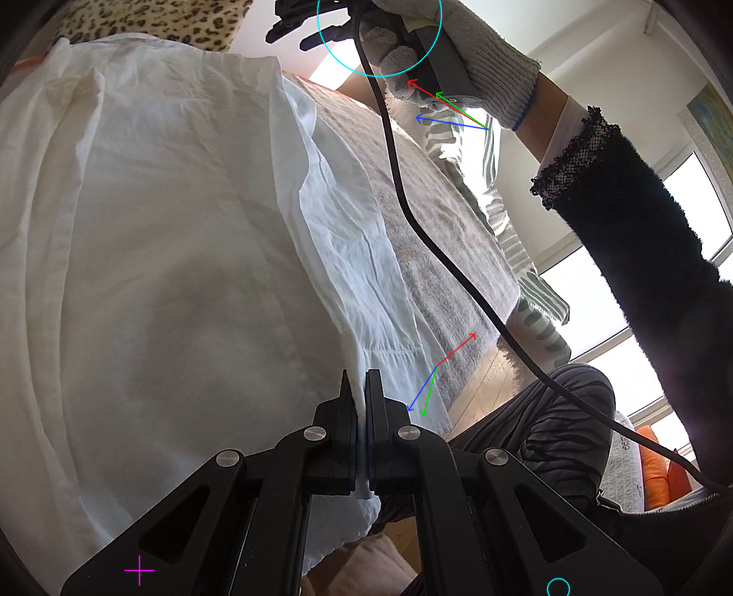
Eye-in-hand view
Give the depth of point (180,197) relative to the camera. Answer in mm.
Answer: Its depth is about 159 mm.
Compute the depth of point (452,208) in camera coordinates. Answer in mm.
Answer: Depth: 607 mm.
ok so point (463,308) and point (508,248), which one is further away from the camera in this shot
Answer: Point (508,248), I'd say.
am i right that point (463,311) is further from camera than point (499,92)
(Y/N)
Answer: Y
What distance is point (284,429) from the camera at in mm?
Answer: 139 mm or so.
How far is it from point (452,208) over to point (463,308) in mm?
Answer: The distance is about 334 mm.
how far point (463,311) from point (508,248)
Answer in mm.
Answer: That's roughly 909 mm.
